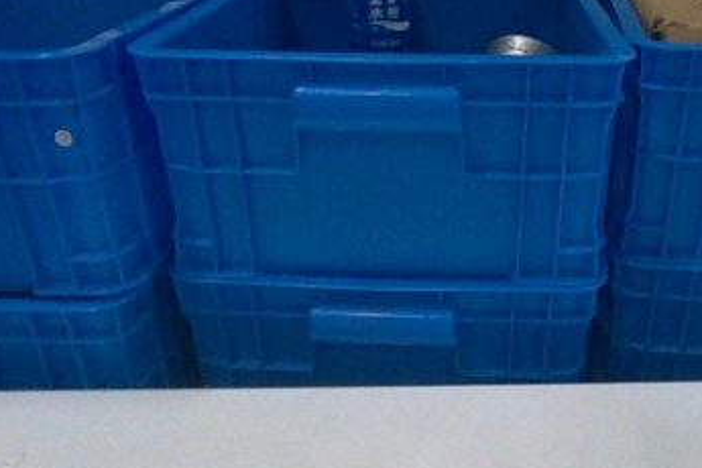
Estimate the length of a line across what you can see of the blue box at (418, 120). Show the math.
Actual size ≈ 28.8 cm
Edge pixels: (159, 120), (611, 120)
Size in the image = 611 - 159 = 452 px
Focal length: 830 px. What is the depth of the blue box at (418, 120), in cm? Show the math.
Depth = focal length · actual size / size in the image = 830 · 28.8 / 452 = 52.9 cm
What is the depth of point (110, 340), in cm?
55.8
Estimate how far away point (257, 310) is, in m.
0.593
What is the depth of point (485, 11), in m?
0.869
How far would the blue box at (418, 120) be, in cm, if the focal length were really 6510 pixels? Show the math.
Depth = focal length · actual size / size in the image = 6510 · 28.8 / 452 = 414.8 cm
